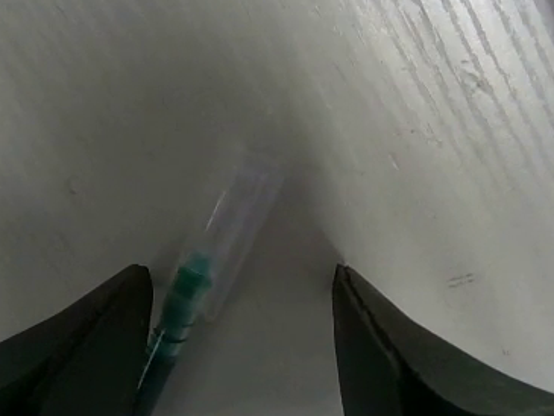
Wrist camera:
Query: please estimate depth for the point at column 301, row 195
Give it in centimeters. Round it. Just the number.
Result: 14
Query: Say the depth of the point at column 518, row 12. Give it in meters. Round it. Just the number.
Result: 0.13
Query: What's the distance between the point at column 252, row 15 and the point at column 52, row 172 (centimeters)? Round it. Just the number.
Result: 6
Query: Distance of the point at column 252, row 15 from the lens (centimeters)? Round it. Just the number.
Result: 13
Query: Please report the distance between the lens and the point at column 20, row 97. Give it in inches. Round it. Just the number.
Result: 5
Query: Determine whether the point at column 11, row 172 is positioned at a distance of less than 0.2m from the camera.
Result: Yes
